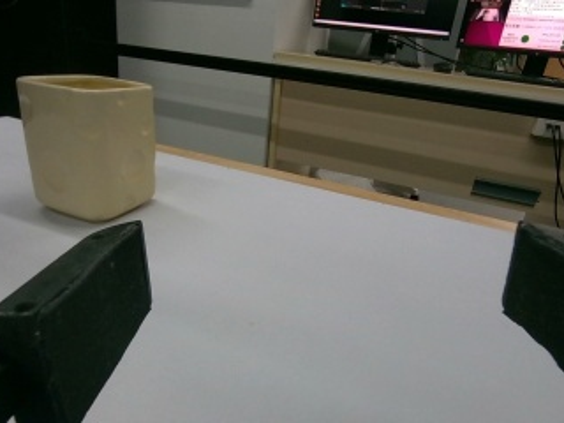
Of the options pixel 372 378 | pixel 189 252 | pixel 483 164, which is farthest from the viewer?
pixel 483 164

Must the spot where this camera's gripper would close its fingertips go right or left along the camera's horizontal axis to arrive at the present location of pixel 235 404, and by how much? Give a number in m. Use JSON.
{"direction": "left", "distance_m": 0.033}

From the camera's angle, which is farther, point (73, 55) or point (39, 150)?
point (73, 55)

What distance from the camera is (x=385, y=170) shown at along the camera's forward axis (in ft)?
4.853

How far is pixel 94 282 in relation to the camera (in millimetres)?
70

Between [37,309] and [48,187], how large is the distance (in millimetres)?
311

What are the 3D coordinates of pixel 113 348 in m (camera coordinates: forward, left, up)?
(0.076, 0.033, -0.027)

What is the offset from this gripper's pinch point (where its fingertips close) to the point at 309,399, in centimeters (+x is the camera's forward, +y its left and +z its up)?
(7.0, -0.1, -8.3)

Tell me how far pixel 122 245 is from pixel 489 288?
288 mm

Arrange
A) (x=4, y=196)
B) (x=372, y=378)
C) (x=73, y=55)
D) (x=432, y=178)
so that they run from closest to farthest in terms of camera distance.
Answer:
(x=372, y=378), (x=4, y=196), (x=73, y=55), (x=432, y=178)

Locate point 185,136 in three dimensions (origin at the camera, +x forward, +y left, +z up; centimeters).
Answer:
(173.8, 43.2, 33.8)

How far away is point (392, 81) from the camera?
105.1 cm

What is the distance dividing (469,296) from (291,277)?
0.428 feet

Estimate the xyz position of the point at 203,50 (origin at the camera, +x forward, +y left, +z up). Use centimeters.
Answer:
(151.4, 30.8, 63.6)

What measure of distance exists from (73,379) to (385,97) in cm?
144.9

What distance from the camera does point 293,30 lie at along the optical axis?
1.575 m

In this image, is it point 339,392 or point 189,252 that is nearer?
point 339,392

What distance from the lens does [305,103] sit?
4.938 ft

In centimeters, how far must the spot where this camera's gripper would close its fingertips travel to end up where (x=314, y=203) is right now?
30.3

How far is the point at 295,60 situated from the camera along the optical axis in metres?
1.435

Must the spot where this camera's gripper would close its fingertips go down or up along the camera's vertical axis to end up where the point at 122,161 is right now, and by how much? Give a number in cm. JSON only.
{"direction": "up", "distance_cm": 4.8}

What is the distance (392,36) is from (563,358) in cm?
193.5

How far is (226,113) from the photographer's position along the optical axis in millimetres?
1617

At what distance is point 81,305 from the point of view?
66 millimetres

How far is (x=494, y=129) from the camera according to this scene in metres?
1.270

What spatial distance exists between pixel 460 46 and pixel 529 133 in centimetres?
53.9

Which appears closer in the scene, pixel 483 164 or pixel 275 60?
pixel 483 164
